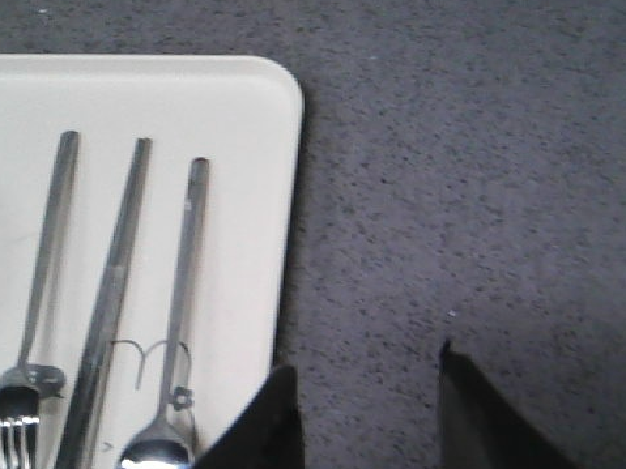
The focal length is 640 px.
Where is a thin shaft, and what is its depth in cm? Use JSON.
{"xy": [67, 149], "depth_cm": 34.8}
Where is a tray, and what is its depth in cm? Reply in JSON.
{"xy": [229, 110], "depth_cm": 35.5}
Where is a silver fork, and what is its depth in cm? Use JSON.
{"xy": [12, 410], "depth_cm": 28.2}
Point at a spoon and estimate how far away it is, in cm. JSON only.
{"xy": [157, 456], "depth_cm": 27.4}
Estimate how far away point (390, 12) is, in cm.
37.9
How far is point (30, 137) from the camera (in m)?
0.354
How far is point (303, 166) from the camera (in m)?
0.340
